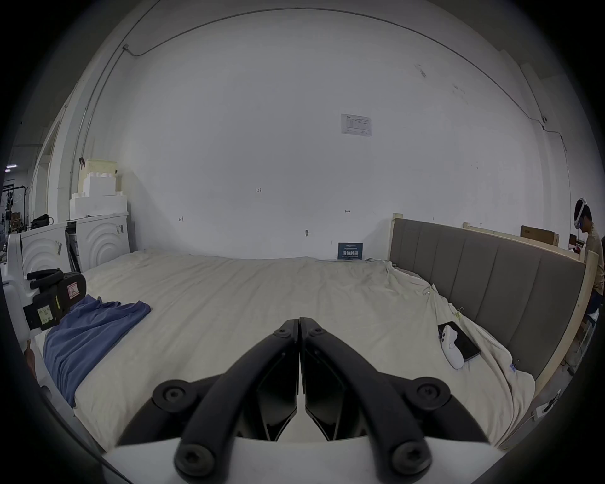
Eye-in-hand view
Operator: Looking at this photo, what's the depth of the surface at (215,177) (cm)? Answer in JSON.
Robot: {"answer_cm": 112}
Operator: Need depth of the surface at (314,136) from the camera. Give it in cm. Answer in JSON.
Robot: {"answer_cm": 107}
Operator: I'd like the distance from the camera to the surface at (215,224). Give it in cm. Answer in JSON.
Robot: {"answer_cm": 118}
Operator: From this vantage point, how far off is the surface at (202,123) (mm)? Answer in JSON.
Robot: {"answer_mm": 1035}
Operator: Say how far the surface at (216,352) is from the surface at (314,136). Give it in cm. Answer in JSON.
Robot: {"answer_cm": 125}
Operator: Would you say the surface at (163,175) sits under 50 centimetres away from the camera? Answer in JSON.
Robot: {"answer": false}
